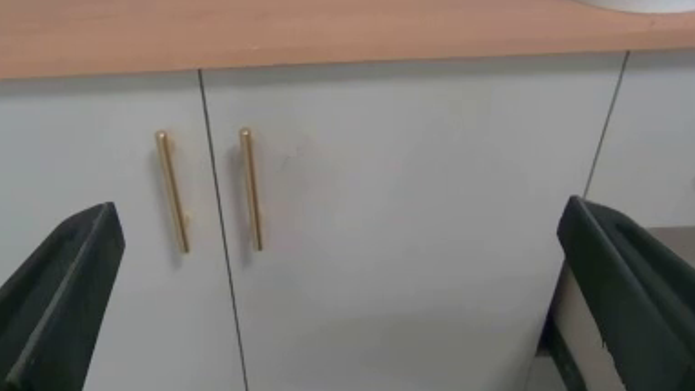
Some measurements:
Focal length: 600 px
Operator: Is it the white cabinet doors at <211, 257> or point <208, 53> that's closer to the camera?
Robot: point <208, 53>
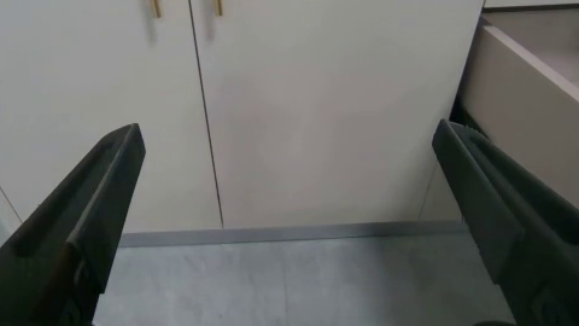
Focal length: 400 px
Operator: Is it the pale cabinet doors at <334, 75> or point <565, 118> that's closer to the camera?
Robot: point <565, 118>
